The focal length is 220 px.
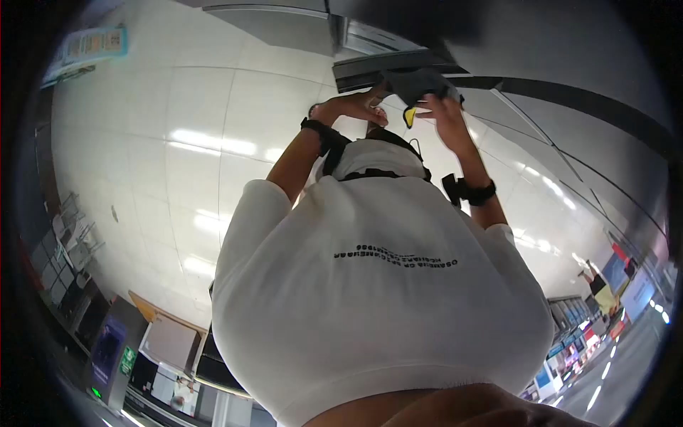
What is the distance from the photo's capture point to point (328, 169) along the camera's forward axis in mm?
443

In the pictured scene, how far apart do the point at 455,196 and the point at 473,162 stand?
0.091m

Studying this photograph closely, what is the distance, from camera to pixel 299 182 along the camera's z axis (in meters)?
0.411

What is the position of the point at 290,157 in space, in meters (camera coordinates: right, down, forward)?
(-0.116, -0.108, 0.399)

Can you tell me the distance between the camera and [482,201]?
34.7 cm

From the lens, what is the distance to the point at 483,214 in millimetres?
354

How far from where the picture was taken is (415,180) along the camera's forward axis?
0.372 m

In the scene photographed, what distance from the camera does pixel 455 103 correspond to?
0.985 feet

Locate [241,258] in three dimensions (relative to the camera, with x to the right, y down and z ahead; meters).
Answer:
(-0.126, 0.052, 0.228)

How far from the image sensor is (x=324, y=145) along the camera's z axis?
0.491m

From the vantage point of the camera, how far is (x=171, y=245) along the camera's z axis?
1.856 metres

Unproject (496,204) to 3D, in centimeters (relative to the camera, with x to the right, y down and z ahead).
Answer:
(27.9, -1.8, 35.2)

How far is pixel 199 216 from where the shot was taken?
5.240ft

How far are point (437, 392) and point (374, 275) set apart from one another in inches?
4.98
